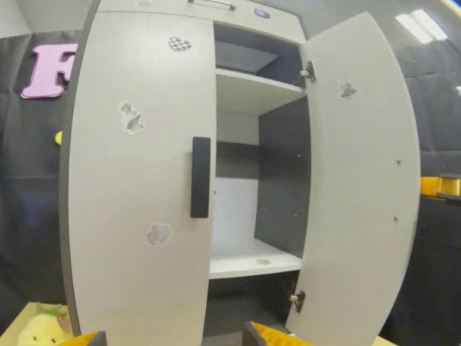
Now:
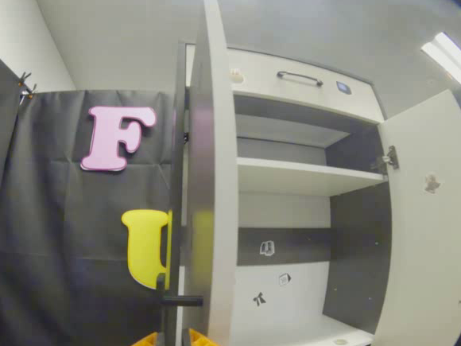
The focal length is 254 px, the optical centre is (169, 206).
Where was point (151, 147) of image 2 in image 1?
hidden
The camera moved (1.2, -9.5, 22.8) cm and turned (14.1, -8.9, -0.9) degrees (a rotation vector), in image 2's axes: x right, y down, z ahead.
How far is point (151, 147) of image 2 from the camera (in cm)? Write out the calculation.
Match in image 1: hidden, so can't triangulate
Depth ≈ 41.3 cm
